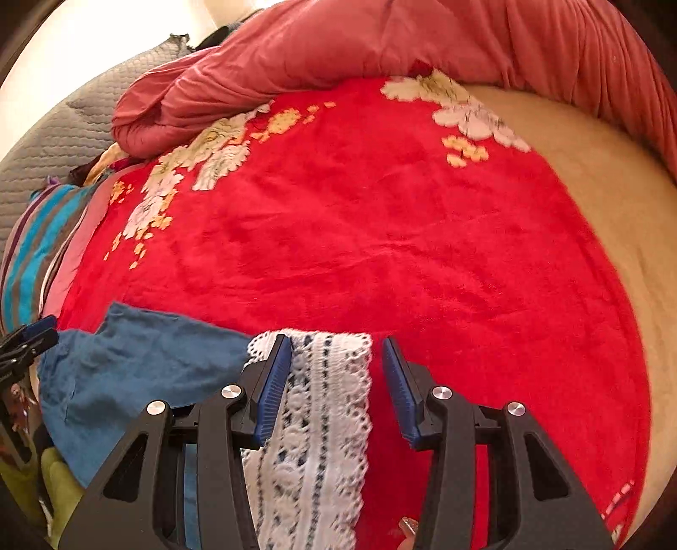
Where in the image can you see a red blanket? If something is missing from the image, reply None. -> x=381, y=233
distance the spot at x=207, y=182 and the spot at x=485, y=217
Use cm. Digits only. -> 35.1
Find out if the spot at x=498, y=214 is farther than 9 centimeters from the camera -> Yes
